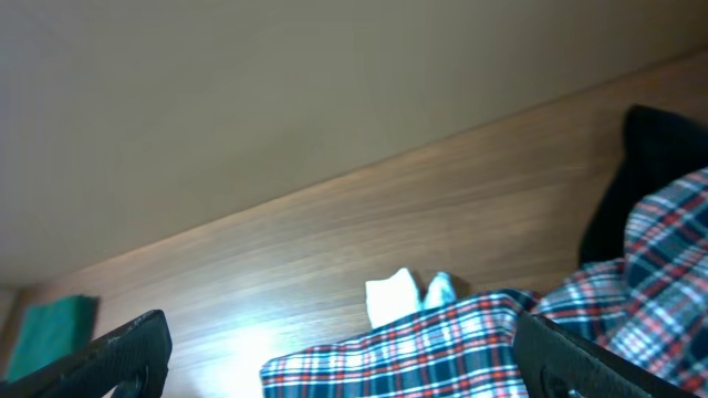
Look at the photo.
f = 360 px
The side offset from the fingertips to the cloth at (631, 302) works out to 0.239 m to the right.
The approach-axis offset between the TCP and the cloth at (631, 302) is 0.170 m.
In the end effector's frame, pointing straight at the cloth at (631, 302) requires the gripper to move down.
